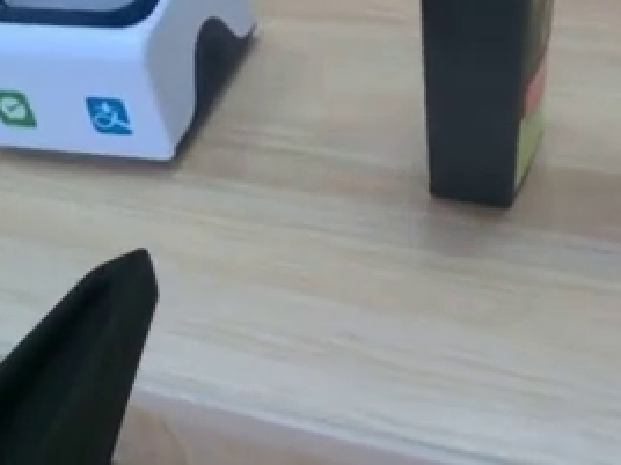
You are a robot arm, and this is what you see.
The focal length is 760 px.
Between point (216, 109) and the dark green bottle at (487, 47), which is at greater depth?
point (216, 109)
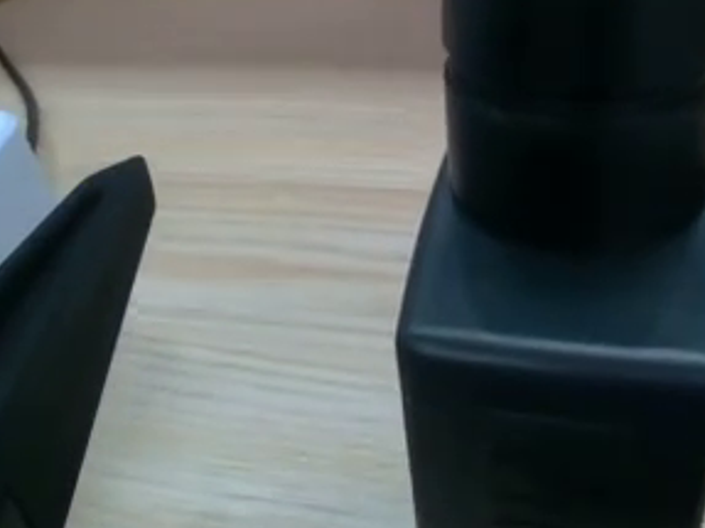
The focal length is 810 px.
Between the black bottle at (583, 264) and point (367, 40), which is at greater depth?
point (367, 40)
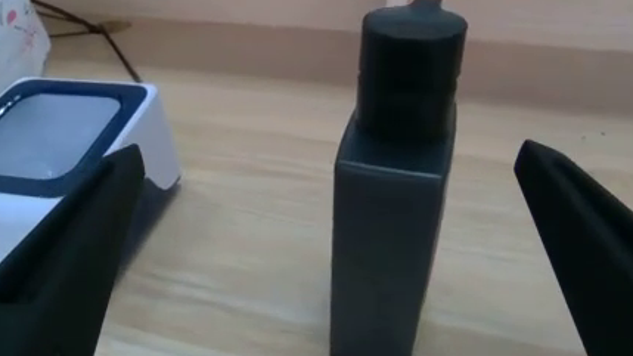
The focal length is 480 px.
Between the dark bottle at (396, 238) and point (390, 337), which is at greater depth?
point (390, 337)
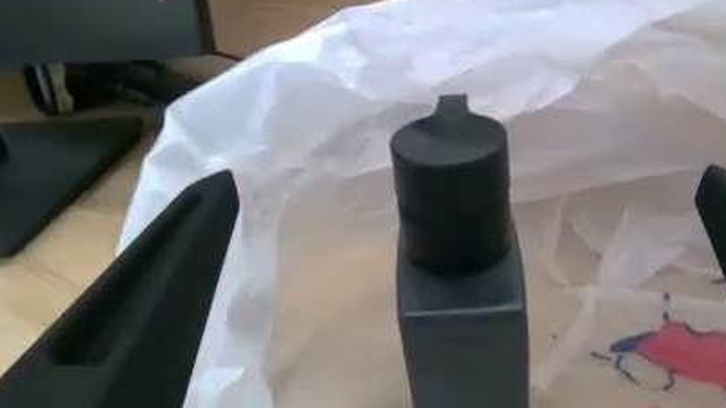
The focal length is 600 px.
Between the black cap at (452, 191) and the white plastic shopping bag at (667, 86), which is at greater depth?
white plastic shopping bag
